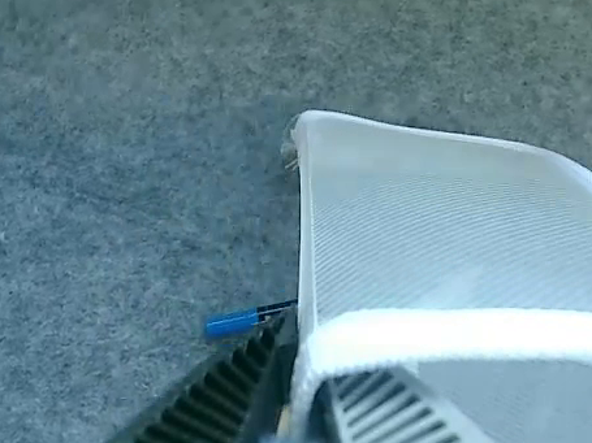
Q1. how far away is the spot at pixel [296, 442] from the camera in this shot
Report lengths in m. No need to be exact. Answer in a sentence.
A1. The spot at pixel [296, 442] is at a depth of 0.11 m.

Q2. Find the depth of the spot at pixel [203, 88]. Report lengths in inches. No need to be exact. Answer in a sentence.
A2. Looking through the camera, the spot at pixel [203, 88] is about 13 in away.

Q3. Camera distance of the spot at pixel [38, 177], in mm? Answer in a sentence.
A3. The estimated depth of the spot at pixel [38, 177] from the camera is 302 mm.

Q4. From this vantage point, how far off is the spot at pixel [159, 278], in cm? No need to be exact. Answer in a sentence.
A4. From where the picture was taken, the spot at pixel [159, 278] is about 29 cm away.

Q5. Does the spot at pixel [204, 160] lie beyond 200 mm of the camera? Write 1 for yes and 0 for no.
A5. 1

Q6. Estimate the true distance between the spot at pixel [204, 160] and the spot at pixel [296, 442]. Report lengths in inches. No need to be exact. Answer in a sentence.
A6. The distance separating the spot at pixel [204, 160] and the spot at pixel [296, 442] is roughly 9 in.

